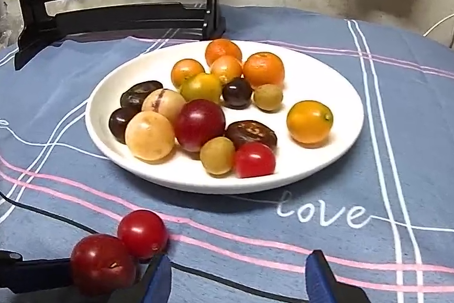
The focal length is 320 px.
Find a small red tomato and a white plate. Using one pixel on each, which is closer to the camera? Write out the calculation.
Small red tomato: pixel (254, 160), depth ≈ 21.7 cm
White plate: pixel (310, 79), depth ≈ 33.6 cm
Comparison: 21.7 < 33.6
Closer: small red tomato
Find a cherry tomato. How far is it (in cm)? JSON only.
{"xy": [103, 266], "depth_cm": 15.4}
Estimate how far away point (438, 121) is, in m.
0.30
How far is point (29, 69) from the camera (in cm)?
41.2
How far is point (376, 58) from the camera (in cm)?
39.7
